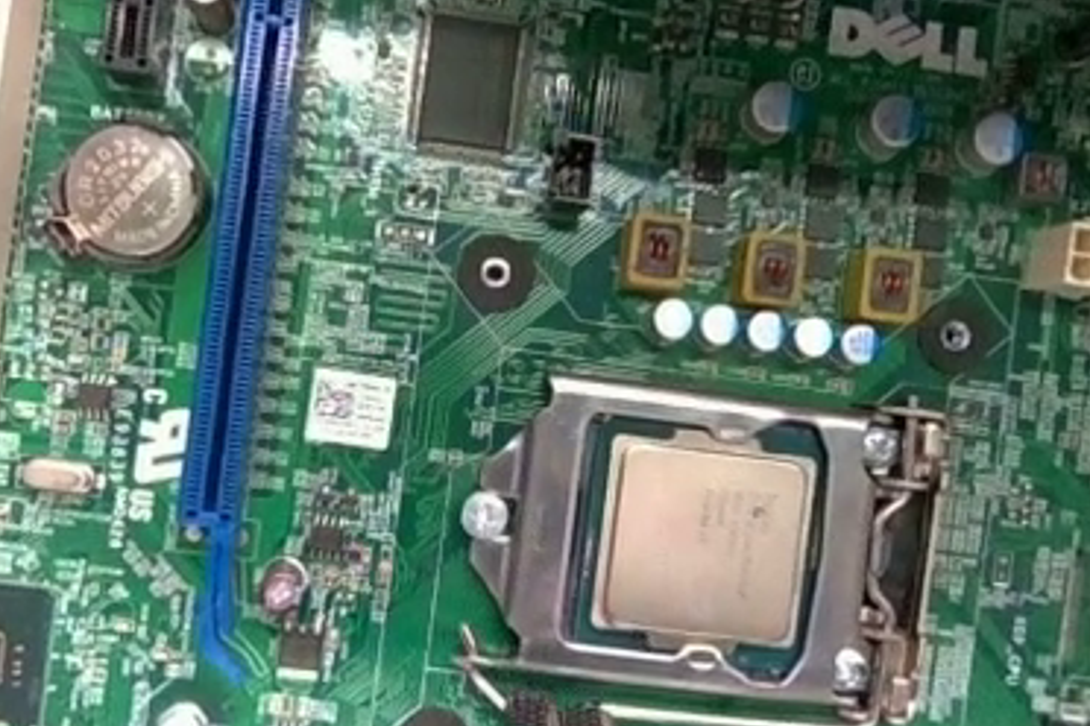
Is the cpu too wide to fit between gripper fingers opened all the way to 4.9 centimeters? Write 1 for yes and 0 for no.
0
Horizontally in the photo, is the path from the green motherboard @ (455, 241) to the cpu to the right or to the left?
right
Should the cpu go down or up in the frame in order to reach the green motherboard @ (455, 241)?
up
